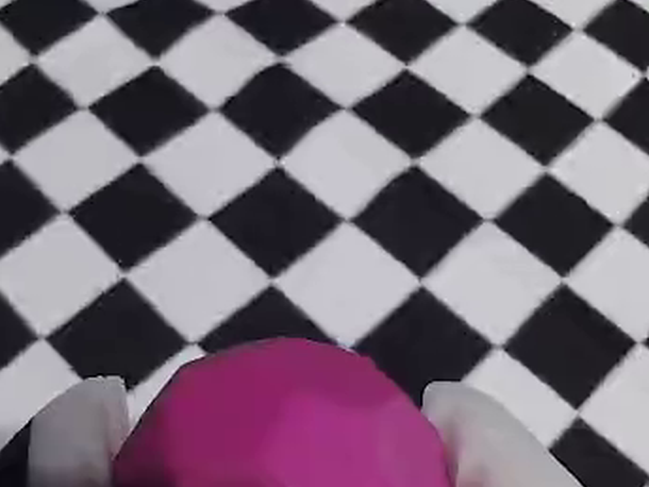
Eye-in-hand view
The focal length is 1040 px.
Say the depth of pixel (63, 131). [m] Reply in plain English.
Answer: Relative to the camera, pixel (63, 131) sits at a depth of 0.219 m.
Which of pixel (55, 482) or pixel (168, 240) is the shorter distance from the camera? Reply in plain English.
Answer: Of pixel (55, 482) and pixel (168, 240), the shallower in depth is pixel (55, 482).
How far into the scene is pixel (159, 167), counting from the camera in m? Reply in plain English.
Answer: In camera coordinates, pixel (159, 167) has a depth of 0.215 m.
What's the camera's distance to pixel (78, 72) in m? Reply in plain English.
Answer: The camera's distance to pixel (78, 72) comes out to 0.230 m.
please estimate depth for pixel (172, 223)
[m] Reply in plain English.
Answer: From the lens, pixel (172, 223) is about 0.207 m away.
